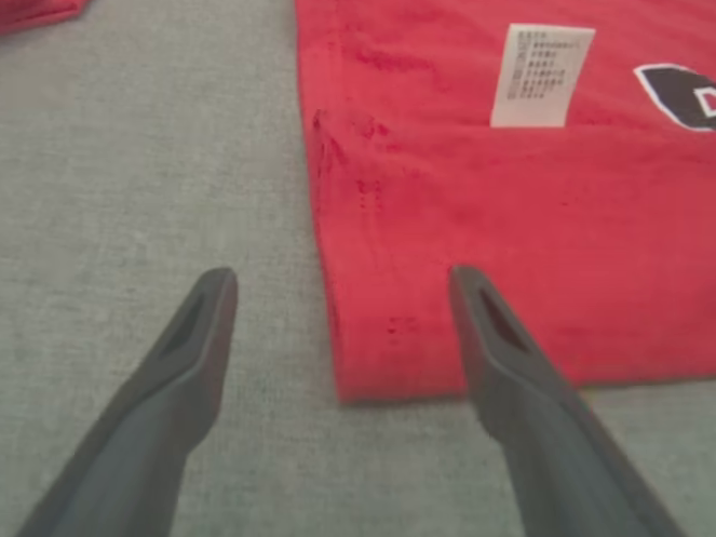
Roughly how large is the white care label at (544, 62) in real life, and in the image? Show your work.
Actual size ≈ 3.1 cm
Opposite edges: (531, 127), (552, 26)
Size in the image = √((552 - 531)² + (127 - 26)²) = 103 px
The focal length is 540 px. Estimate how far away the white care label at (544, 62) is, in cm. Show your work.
Depth = focal length × actual size / size in the image = 540 × 3.1 / 103 = 16.3 cm
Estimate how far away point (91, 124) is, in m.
0.171
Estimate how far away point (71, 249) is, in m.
0.141
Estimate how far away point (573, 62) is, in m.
0.159
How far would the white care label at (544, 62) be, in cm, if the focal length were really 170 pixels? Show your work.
Depth = focal length × actual size / size in the image = 170 × 3.1 / 103 = 5.1 cm
